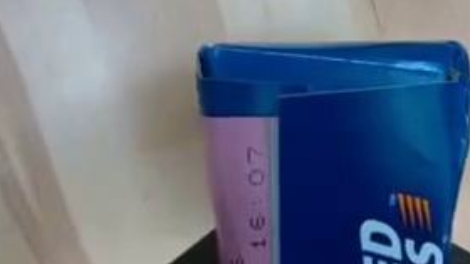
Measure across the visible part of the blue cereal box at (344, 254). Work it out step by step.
Real size ≈ 3.2 cm
Opposite edges: (219, 254), (447, 254)
Apparent size = 447 − 219 = 228 px
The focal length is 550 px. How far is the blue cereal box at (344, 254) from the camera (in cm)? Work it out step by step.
Depth = focal length × real size ÷ apparent size = 550 × 3.2 ÷ 228 = 7.7 cm
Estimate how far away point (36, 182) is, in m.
0.198
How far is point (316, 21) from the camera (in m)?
0.194
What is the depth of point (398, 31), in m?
0.196
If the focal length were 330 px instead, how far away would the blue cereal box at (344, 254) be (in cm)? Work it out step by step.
Depth = focal length × real size ÷ apparent size = 330 × 3.2 ÷ 228 = 4.6 cm
